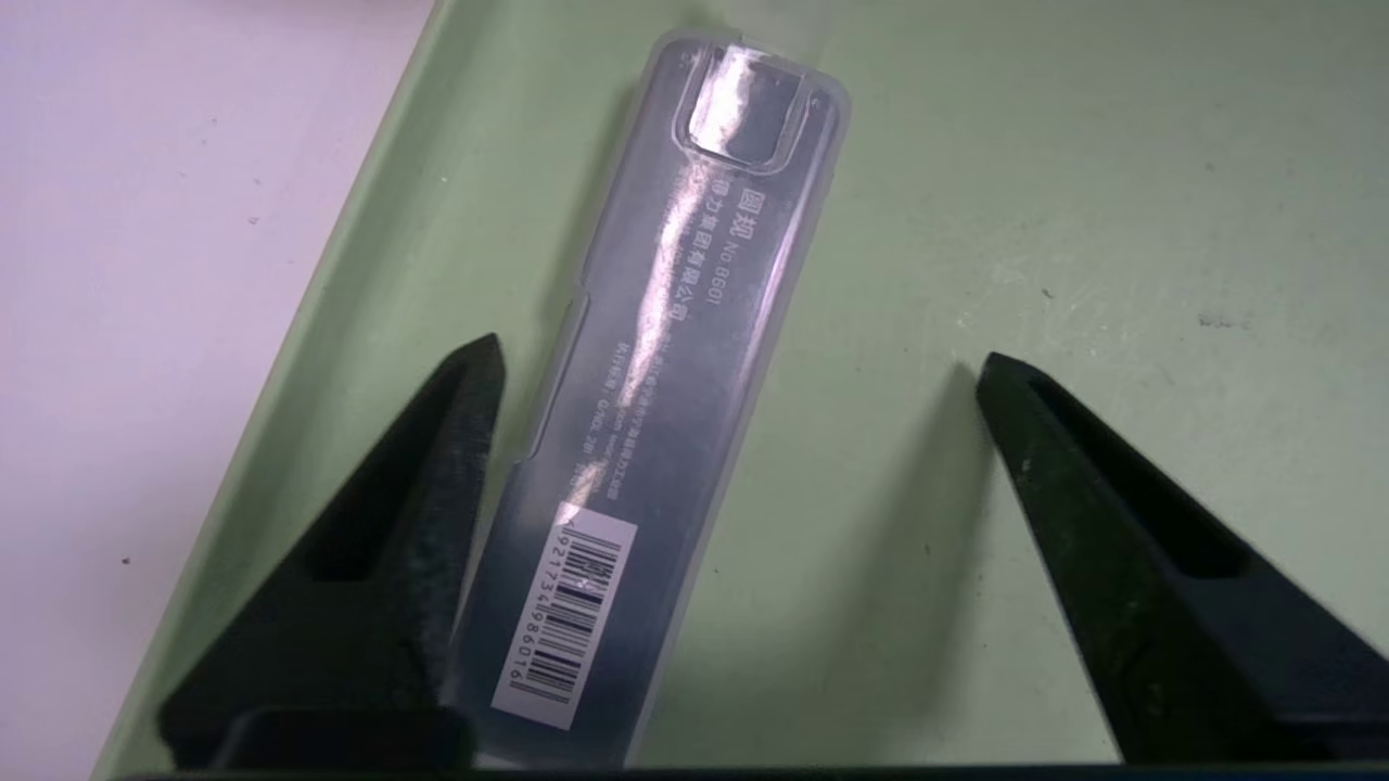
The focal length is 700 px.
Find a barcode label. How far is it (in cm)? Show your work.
Position in the image: (561, 622)
Opposite edges: (529, 718), (599, 513)
Size in the image = sqrt((599 - 529)**2 + (718 - 513)**2) = 217 px
Physical size ~ 3.4 cm
Depth = focal length * physical size / size in the image = 700 * 3.4 / 217 = 11.0 cm
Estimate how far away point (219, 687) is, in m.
0.063
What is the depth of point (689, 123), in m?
0.117
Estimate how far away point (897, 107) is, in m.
0.134
